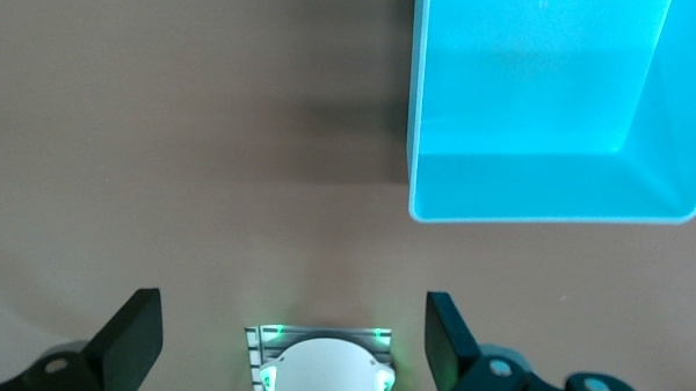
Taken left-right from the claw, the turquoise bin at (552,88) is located 23 cm to the right.
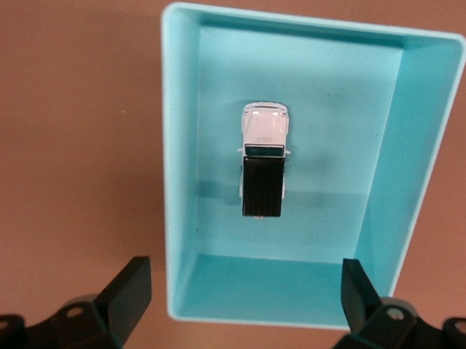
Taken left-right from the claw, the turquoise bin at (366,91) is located 12 cm to the right.
